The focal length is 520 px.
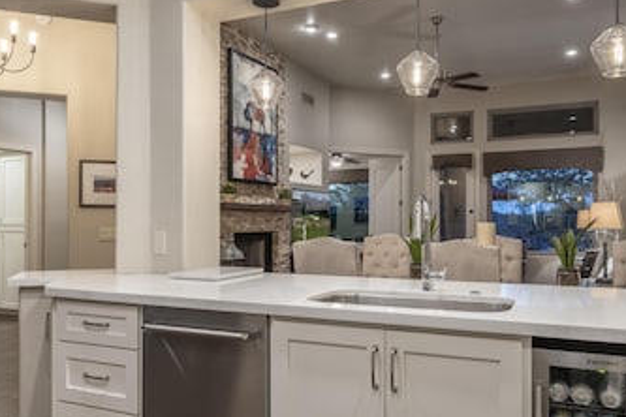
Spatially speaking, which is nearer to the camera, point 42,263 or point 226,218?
point 226,218

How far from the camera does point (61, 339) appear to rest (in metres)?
2.32

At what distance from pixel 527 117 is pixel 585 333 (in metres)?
6.74

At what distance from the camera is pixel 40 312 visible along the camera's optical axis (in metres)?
2.68

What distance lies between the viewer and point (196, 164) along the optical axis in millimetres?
2966

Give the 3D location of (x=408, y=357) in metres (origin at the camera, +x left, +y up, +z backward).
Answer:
(-0.31, -0.47, -1.62)

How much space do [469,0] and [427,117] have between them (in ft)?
11.5

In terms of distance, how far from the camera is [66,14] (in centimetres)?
306

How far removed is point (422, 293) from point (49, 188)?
583cm

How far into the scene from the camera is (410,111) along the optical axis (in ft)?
26.4

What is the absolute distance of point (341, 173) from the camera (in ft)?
29.6

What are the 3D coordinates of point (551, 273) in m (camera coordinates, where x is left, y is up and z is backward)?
(-3.45, -0.94, -7.32)

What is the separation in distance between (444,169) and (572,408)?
668cm

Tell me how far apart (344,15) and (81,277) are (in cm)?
342

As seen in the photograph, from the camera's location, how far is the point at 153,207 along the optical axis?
2954 millimetres

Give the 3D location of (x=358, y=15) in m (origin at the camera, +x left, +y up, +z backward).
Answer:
(-0.44, 1.83, -4.94)

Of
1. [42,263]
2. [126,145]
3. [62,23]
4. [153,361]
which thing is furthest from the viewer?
[42,263]

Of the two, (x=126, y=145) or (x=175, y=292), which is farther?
(x=126, y=145)

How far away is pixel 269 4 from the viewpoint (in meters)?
2.90

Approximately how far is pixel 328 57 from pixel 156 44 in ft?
11.9

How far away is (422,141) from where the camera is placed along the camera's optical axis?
8070 millimetres

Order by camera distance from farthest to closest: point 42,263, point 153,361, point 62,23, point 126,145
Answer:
1. point 42,263
2. point 62,23
3. point 126,145
4. point 153,361

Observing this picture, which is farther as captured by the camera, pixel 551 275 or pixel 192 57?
pixel 551 275
